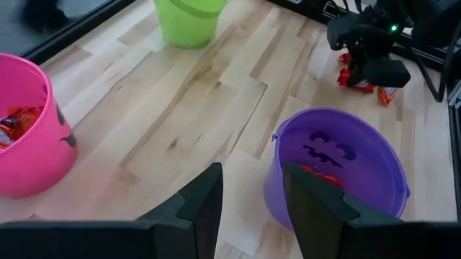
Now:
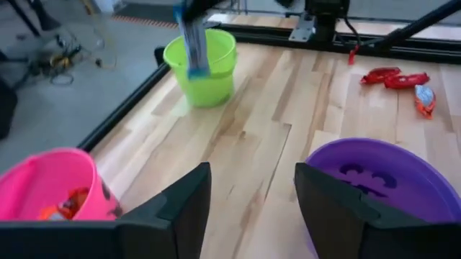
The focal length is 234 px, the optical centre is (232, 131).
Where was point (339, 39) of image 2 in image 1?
[329, 11]
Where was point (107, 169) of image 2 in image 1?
[59, 90]
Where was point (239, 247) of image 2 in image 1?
hidden
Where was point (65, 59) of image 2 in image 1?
out of view
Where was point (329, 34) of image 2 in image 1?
[321, 2]
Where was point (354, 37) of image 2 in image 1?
[344, 13]
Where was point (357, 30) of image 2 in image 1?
[349, 7]
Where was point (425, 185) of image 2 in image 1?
[378, 161]
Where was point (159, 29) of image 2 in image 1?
out of view
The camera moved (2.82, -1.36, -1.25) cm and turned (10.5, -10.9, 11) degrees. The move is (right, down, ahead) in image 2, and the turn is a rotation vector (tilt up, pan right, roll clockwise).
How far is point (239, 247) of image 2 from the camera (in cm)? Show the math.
Same point in image 1: hidden, so can't triangulate
Depth by eye ~ 31.7 cm
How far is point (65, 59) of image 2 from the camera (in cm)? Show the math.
Same point in image 1: out of view, so can't triangulate
Depth by eye ~ 256.1 cm
